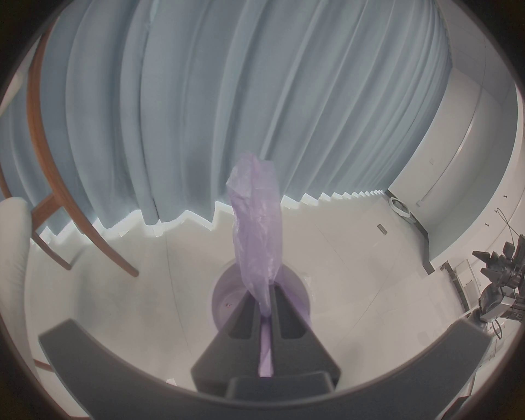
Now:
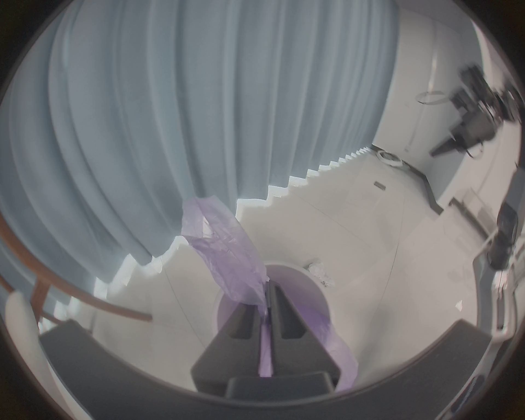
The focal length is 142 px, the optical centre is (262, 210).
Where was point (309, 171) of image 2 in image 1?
[323, 194]
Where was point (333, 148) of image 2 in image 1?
[350, 181]
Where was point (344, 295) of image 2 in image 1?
[320, 313]
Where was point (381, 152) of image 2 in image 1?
[393, 199]
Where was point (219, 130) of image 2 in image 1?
[263, 132]
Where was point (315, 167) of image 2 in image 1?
[329, 193]
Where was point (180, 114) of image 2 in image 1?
[234, 105]
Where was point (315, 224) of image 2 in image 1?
[314, 243]
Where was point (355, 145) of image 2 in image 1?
[371, 185]
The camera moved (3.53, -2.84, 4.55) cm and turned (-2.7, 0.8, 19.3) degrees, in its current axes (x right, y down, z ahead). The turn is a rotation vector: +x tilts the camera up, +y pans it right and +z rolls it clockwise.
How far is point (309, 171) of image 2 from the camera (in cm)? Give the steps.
In image 1: (323, 194)
Lens distortion: small
With the camera's turn undone = (323, 194) rotated by (2.7, -0.8, -19.3) degrees = (311, 168)
Disparity in y = 168 - 171 = -3 px, too small to triangulate
Depth by eye ≈ 108.5 cm
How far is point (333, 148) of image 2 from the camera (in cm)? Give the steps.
In image 1: (350, 181)
Lens distortion: too large to triangulate
Depth by eye ≈ 103.5 cm
